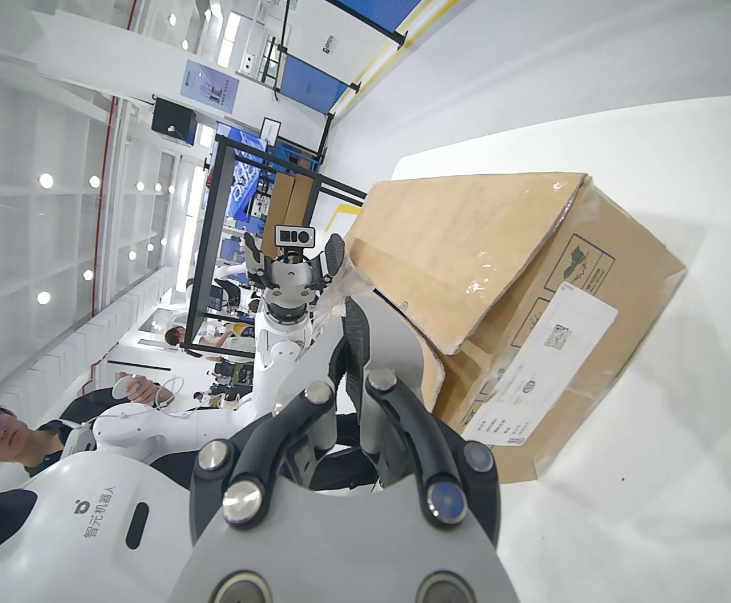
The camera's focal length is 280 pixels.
Between point (124, 62) and point (266, 380), the one more in the foreground is point (266, 380).
From the viewpoint of this photo, point (626, 479) is 213 millimetres away.
Of point (469, 207) and point (113, 63), the more distant from the viewpoint is point (113, 63).
